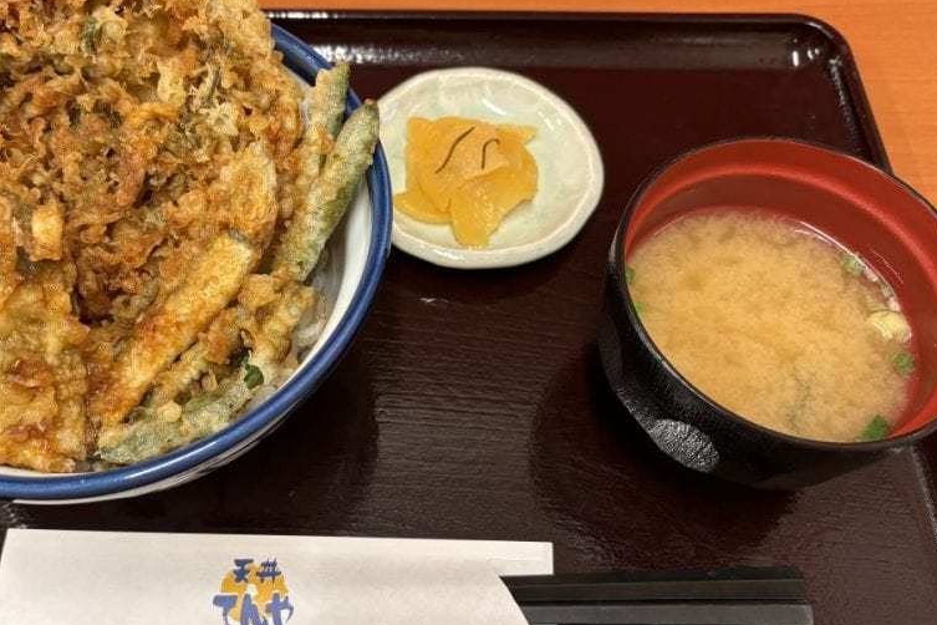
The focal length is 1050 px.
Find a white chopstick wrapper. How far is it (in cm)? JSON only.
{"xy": [266, 599], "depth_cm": 27.0}
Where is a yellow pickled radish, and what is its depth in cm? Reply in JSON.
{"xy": [466, 174], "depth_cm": 35.0}
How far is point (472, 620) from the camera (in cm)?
26.8
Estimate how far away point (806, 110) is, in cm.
37.9
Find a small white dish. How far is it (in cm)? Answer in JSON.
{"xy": [546, 148], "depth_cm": 36.7}
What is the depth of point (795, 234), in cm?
31.7
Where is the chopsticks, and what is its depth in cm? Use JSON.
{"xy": [670, 600], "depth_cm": 27.3}
